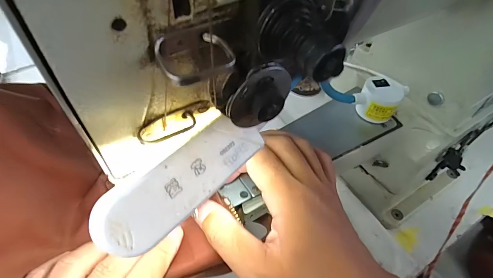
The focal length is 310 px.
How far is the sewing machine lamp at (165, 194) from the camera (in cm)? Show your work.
Edges: (110, 254), (263, 123)
Real size ≈ 8.0 cm
Size in pixels = √((263 - 110)² + (254 - 123)²) = 201 px
Distance = focal length × real size / size in pixels = 310 × 8.0 / 201 = 12.3 cm
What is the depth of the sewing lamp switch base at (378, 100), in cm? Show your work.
Edges: (390, 78), (364, 120)
Real size ≈ 4.8 cm
Size in pixels = √((390 - 364)² + (120 - 78)²) = 49 px
Distance = focal length × real size / size in pixels = 310 × 4.8 / 49 = 30.4 cm
